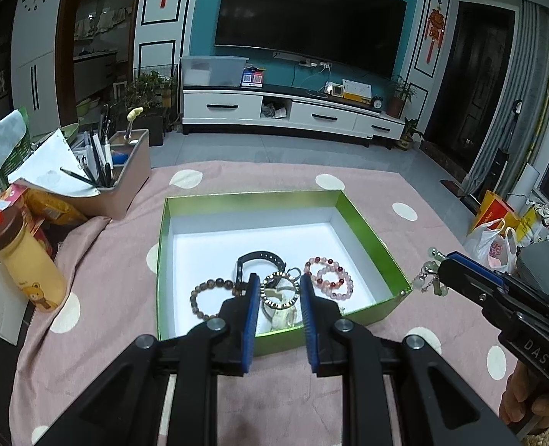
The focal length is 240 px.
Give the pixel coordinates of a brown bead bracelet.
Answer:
(212, 297)

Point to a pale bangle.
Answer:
[283, 314]

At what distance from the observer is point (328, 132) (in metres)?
1.939

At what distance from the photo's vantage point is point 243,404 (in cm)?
18.8

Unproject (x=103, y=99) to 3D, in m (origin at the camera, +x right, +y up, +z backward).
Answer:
(-2.509, 1.779, -2.412)

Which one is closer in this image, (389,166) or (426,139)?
(389,166)

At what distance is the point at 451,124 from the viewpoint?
7.066 ft

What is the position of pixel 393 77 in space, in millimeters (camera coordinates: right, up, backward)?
(1207, 1481, -1838)

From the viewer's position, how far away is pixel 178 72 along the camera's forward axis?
1.531 m

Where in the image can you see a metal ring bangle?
(280,290)

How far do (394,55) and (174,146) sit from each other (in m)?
2.183

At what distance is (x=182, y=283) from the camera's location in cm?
28.5

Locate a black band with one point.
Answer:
(260, 261)

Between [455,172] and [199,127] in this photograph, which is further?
[455,172]

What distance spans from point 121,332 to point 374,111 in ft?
7.388

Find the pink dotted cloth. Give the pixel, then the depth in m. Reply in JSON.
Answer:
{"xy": [98, 268], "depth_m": 0.269}

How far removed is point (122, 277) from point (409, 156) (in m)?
2.678

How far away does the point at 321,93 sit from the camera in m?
1.839

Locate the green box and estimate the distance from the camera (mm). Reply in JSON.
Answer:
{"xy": [371, 241], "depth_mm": 314}

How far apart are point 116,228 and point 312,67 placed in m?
2.079

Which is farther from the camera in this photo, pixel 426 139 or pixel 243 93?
pixel 426 139

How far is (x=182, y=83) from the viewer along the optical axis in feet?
4.628

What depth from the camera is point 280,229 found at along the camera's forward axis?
390 millimetres
